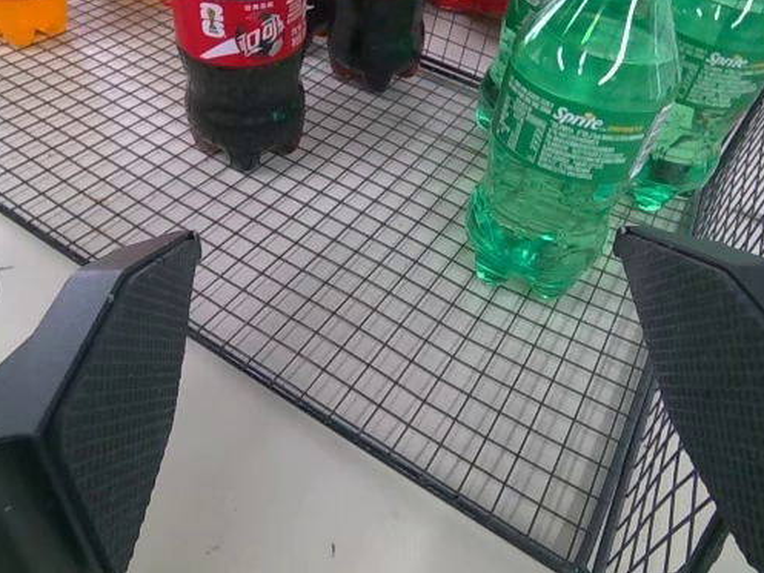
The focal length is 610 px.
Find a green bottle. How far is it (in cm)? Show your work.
Position in the image: (594, 74)
Edges: (509, 67), (664, 113)
Size in pixels = √((664 - 509)² + (113 - 67)²) = 162 px
Physical size ≈ 5.4 cm
Distance = focal length × physical size / size in pixels = 610 × 5.4 / 162 = 20.3 cm
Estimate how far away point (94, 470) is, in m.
0.065
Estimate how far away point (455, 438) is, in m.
0.222
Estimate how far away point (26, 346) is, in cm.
6.7
